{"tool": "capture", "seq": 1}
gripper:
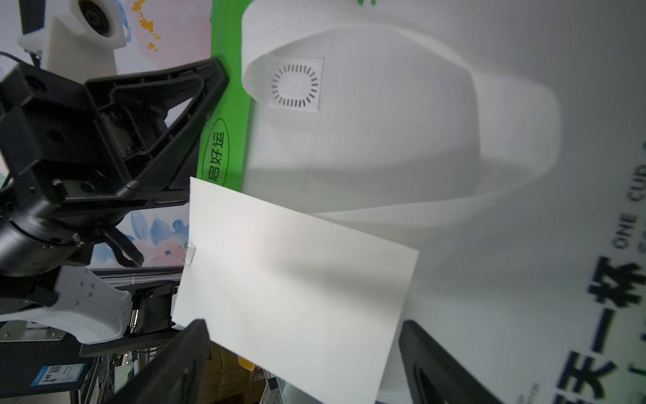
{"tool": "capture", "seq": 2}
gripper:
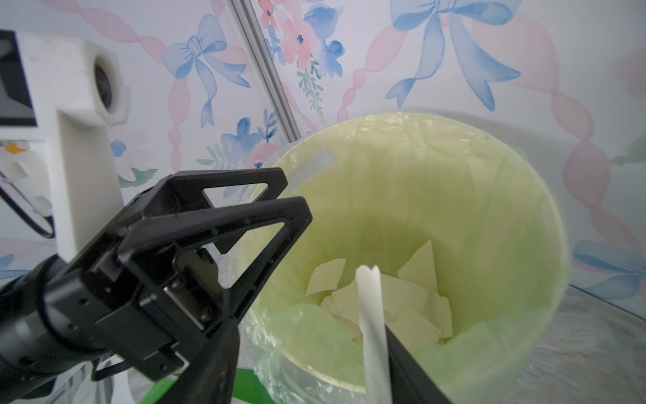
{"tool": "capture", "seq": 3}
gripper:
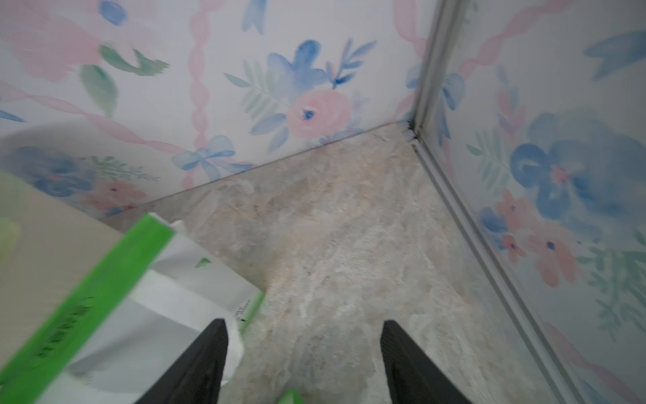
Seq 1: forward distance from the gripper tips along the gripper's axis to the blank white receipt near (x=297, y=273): 0.026 m
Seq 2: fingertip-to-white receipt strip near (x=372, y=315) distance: 0.027 m
